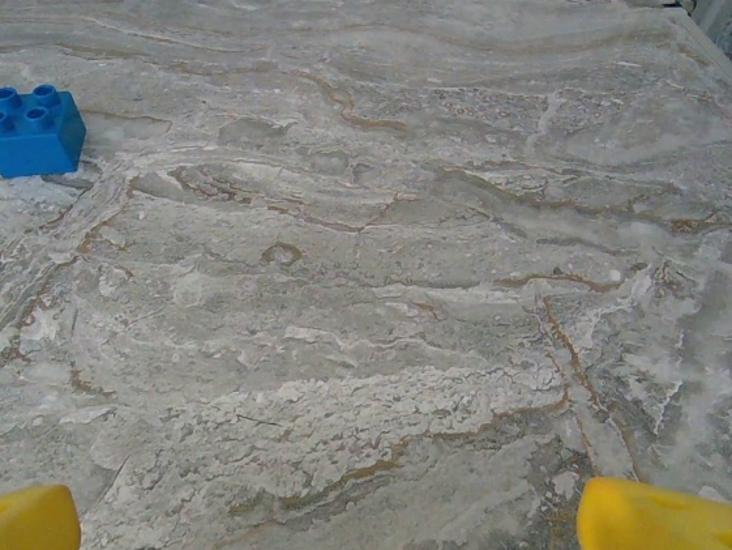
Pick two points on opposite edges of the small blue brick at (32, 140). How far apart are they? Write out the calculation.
True span ≈ 3.4 cm
Edges: (29, 93), (35, 175)
Apparent span = √((35 − 29)² + (175 − 93)²) = 82 px
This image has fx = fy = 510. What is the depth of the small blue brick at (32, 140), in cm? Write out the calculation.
Depth = focal length × true span / apparent span = 510 × 3.4 / 82 = 21.1 cm
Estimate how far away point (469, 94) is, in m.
0.255
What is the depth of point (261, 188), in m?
0.214
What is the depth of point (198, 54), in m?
0.276
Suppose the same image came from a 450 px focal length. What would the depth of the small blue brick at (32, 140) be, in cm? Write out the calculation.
Depth = focal length × true span / apparent span = 450 × 3.4 / 82 = 18.7 cm
